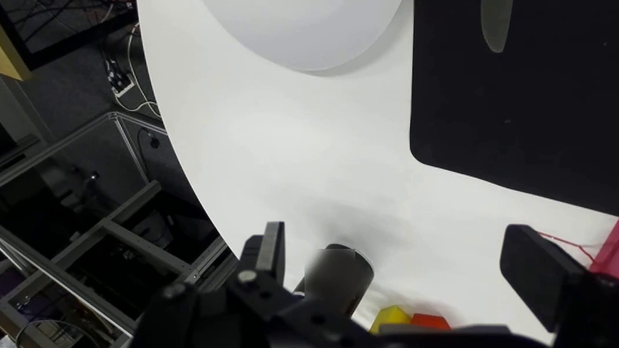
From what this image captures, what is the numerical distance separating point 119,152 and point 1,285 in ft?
5.077

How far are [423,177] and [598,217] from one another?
15.5 centimetres

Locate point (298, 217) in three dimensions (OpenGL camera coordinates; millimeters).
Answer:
(-17, -68, -613)

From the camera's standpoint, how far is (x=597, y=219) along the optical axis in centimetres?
34.1

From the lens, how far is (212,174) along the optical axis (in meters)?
0.684

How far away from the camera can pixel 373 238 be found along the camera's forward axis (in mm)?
538

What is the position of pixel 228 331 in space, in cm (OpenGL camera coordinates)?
(-2.2, -4.4, -10.9)

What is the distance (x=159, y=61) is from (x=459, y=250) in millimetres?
467

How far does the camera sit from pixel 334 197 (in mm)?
533

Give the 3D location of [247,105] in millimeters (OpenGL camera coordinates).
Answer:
(-79, 87, -514)

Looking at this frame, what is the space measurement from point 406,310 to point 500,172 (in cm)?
32.0

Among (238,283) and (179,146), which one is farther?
(179,146)

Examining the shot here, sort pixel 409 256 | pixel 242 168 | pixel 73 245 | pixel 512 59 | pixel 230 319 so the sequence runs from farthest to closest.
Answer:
pixel 73 245 → pixel 242 168 → pixel 409 256 → pixel 512 59 → pixel 230 319

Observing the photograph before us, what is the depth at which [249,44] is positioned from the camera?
0.414 metres

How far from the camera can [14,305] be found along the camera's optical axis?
6.829ft

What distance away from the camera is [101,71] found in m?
2.230

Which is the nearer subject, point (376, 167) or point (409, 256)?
point (376, 167)

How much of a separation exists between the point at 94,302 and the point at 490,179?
1415mm

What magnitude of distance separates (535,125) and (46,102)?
3.398 meters

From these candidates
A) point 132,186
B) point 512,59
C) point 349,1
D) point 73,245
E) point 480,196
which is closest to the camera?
point 512,59

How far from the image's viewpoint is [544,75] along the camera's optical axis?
0.295 m

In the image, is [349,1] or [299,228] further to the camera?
[299,228]

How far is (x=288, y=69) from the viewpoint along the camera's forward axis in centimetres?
43.6
